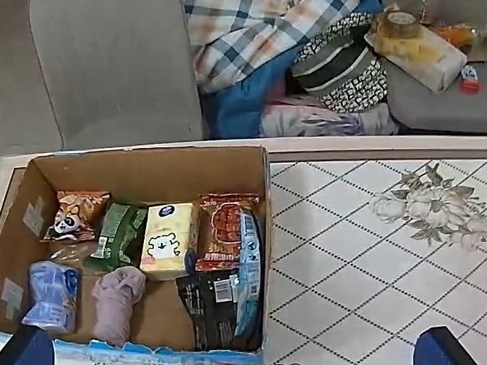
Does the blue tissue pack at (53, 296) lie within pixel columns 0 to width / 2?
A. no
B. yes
B
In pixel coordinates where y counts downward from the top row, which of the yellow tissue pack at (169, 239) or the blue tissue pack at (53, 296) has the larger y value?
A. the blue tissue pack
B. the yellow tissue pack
A
